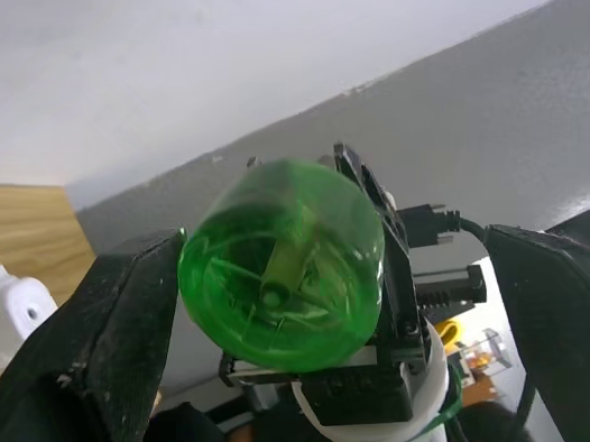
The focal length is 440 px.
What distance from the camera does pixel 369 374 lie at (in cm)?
15.1

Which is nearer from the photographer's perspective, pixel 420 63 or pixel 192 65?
pixel 192 65

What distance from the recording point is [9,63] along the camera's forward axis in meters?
0.235

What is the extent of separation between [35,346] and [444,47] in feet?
2.397

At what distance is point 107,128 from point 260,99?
211 millimetres

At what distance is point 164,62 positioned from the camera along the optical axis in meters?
0.319

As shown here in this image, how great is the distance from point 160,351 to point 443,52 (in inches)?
28.46

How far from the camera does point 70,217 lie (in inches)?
21.09

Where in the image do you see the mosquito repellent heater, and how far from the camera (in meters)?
(3,324), 0.318 meters

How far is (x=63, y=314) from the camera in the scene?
0.067 metres

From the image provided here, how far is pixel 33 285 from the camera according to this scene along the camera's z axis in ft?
1.139

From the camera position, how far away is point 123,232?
74.7 centimetres

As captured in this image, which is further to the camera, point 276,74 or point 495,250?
point 276,74

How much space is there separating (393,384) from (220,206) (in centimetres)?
9.8

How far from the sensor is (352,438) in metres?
0.184

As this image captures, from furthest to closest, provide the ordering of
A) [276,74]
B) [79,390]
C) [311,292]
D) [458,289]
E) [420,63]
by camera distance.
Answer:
[420,63] > [276,74] > [458,289] > [311,292] > [79,390]

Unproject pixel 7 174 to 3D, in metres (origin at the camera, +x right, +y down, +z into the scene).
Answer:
(-0.264, -0.043, 0.407)

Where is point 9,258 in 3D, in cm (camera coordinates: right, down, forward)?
(-25.3, 3.3, 39.6)
